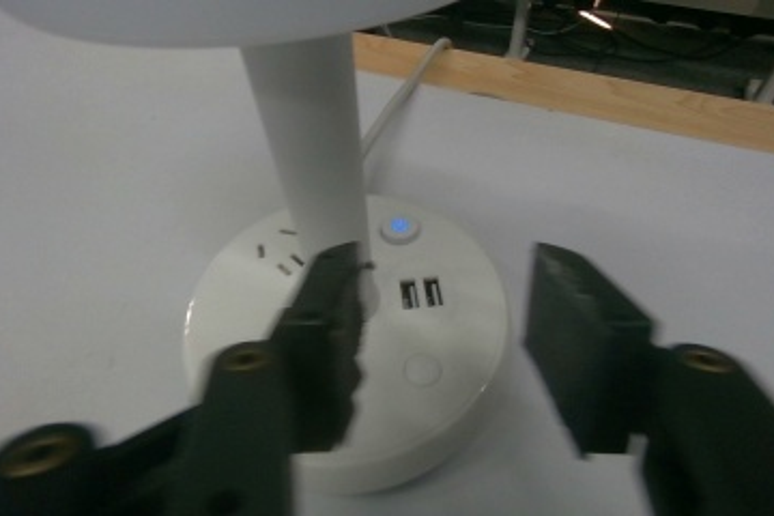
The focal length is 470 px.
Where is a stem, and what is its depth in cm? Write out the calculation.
Position in the image: (304, 151)
Endpoints: (272, 153), (360, 145)
Size in the image = sqrt((360 - 272)^2 + (153 - 145)^2) = 88 px
True size: about 2.1 cm
Depth = focal length * true size / size in the image = 470 * 2.1 / 88 = 11.2 cm
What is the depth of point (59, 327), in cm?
19.5
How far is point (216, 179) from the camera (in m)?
0.258
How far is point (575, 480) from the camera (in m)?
0.156
